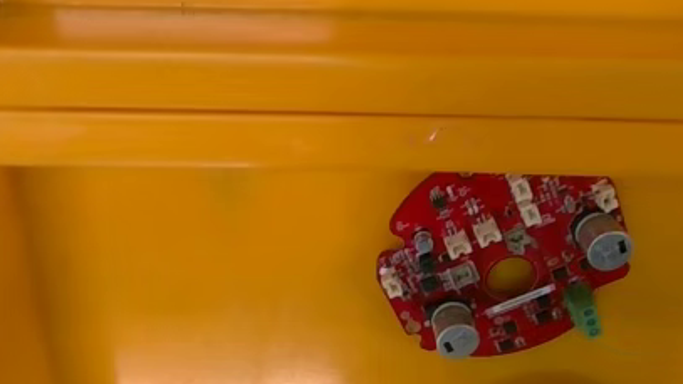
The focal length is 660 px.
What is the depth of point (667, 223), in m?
0.249
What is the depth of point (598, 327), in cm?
24.7
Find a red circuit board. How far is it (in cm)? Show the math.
Location: (467, 228)
Endpoints: (378, 262), (628, 268)
Size in the image = sqrt((628 - 378)**2 + (268 - 262)**2) = 250 px
Physical size ~ 9.5 cm
Distance from the camera = focal length * physical size / size in the image = 660 * 9.5 / 250 = 25.1 cm
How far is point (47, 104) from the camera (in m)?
0.168
